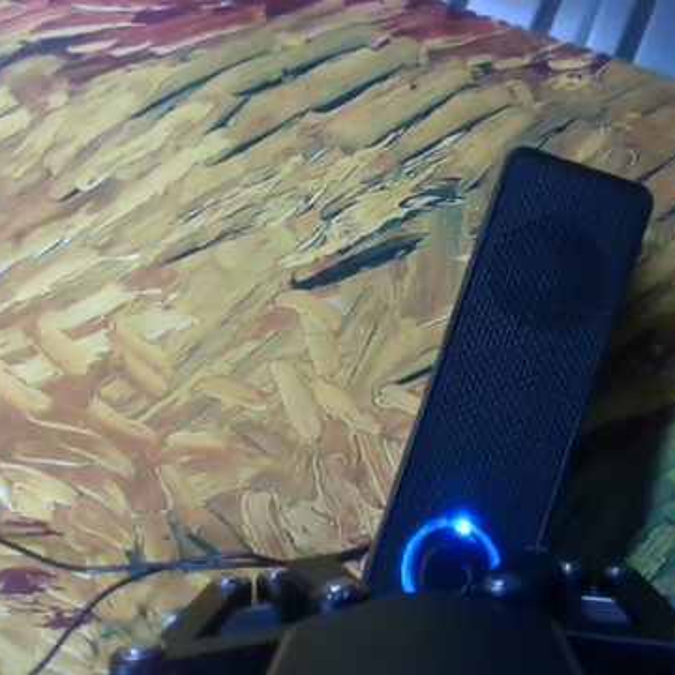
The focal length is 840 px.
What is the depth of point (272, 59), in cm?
39.4
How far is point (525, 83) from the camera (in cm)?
38.1
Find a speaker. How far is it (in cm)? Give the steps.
Position in the image: (567, 218)
Edge pixels: (436, 365), (582, 414)
Apparent size = sqrt((582 - 436)**2 + (414 - 365)**2) = 154 px
Physical size ~ 5.6 cm
Depth = focal length * physical size / apparent size = 840 * 5.6 / 154 = 30.5 cm
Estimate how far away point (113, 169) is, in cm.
39.5
